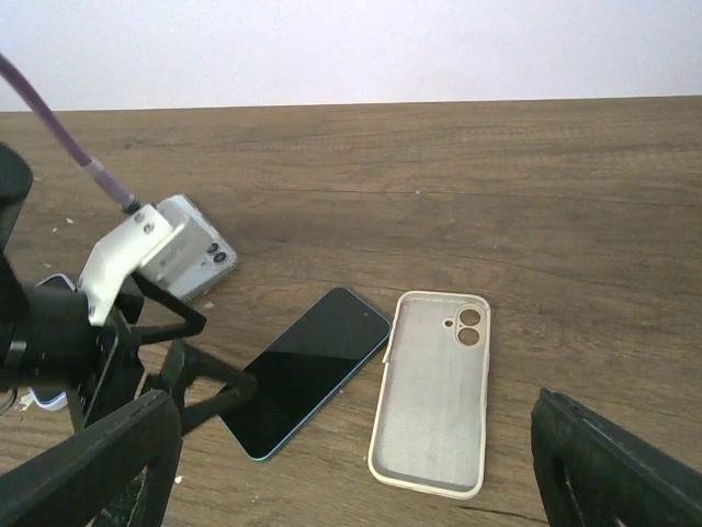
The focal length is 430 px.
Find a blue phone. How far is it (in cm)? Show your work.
Location: (313, 359)
Opposite edges: (235, 437), (367, 304)
Span in the image = sqrt((367 - 235)^2 + (437 - 304)^2) = 187 px
Actual span: about 14.7 cm
Depth = focal length * actual span / span in the image = 430 * 14.7 / 187 = 33.8 cm
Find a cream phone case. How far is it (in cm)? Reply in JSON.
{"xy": [428, 441], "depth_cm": 29.7}
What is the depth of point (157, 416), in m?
0.084
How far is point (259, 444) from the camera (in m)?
0.314
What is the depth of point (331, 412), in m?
0.324
